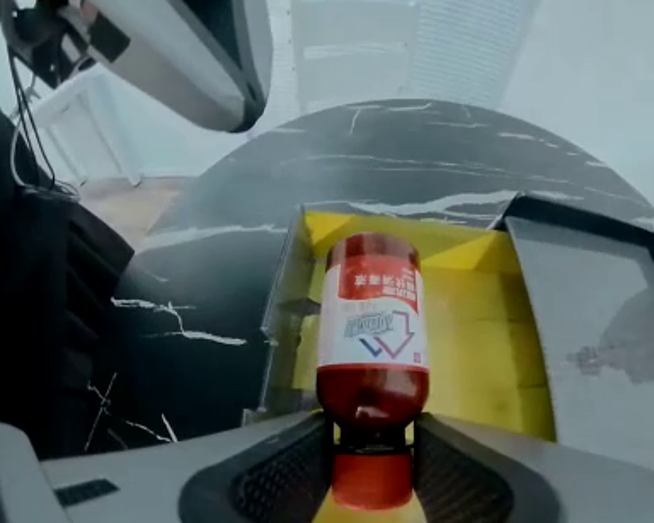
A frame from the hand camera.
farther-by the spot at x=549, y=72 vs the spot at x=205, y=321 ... 0.353 m
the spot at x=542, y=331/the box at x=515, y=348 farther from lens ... the box at x=515, y=348
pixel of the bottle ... x=375, y=321
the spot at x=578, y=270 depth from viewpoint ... 0.109 m
